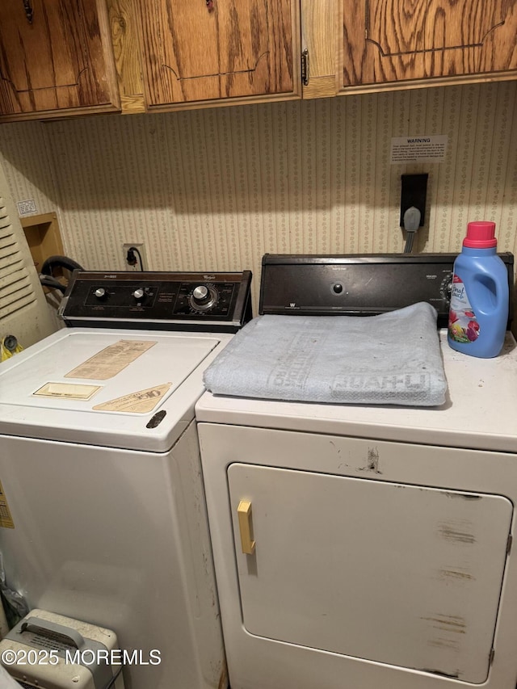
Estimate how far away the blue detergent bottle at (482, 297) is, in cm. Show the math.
Endpoints: (486, 221), (475, 357)
Real size ≈ 30.3 cm
Size in pixels = √((486 - 475)² + (357 - 221)²) = 136 px
Focal length ≈ 500 px
Distance from the camera = focal length · real size / size in pixels = 500 · 30.3 / 136 = 111.4 cm
